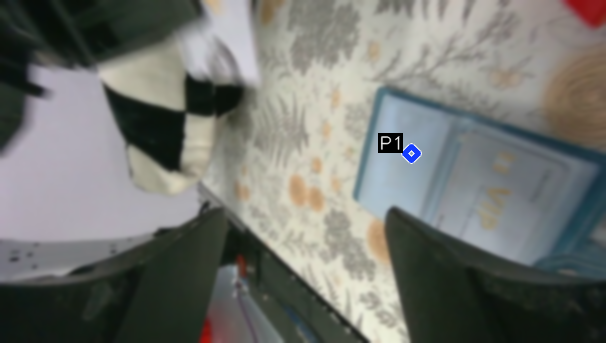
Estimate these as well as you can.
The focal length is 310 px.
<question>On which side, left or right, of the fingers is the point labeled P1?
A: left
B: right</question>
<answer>B: right</answer>
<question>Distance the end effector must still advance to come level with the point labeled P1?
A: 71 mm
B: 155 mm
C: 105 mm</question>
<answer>A: 71 mm</answer>
